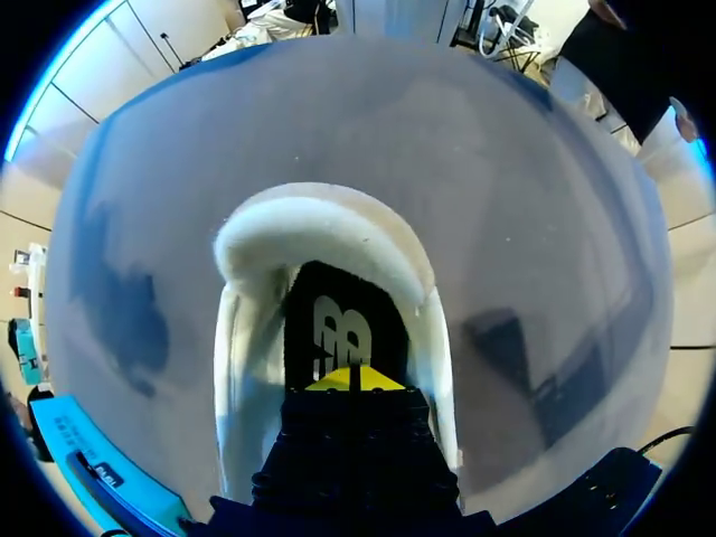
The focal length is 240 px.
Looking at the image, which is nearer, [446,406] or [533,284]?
[446,406]

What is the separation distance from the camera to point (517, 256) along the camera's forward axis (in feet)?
0.515

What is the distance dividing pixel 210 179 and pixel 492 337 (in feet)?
0.877

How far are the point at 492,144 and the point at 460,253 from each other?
12.1cm

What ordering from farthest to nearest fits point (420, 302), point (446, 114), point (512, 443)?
point (446, 114) → point (512, 443) → point (420, 302)

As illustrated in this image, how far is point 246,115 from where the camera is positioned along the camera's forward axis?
0.596 feet

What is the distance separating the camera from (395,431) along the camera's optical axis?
61mm

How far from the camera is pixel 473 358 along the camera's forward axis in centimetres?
14.8

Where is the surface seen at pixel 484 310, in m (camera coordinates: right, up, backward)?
(0.093, -0.026, -0.152)

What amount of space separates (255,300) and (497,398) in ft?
0.599

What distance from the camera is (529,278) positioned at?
0.507 ft

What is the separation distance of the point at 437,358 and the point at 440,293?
9.4 centimetres

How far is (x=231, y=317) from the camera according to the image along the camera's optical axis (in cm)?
6.9

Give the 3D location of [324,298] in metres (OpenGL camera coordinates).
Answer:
(-0.014, -0.011, -0.107)

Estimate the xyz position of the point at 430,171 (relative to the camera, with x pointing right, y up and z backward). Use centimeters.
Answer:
(5.8, 8.0, -16.8)

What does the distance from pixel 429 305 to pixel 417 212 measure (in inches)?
4.59

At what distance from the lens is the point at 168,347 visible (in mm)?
152

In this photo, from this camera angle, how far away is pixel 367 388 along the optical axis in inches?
3.22

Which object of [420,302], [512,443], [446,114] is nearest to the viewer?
[420,302]

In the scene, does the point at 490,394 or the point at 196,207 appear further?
the point at 196,207

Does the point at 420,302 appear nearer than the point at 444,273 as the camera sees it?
Yes

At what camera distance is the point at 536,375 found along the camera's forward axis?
143 millimetres

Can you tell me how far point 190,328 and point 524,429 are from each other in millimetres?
300
